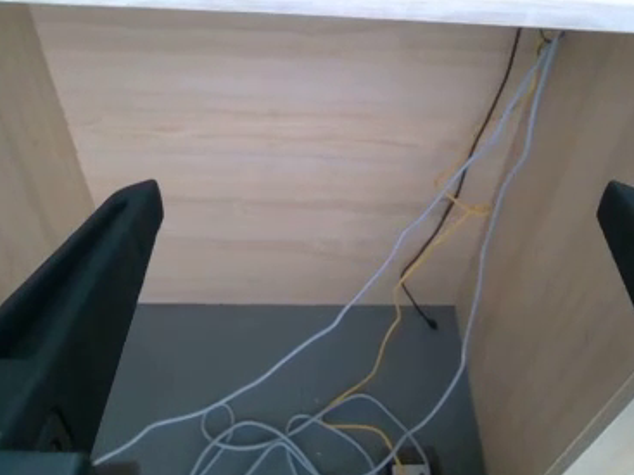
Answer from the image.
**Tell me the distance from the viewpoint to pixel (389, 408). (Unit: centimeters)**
117.6 centimeters

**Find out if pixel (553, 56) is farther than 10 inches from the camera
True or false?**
true

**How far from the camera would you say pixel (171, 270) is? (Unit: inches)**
49.1 inches

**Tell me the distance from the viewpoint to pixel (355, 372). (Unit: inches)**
48.2 inches

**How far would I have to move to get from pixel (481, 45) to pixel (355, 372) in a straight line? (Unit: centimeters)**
69.1 centimeters

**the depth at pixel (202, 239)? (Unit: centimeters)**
117.6 centimeters

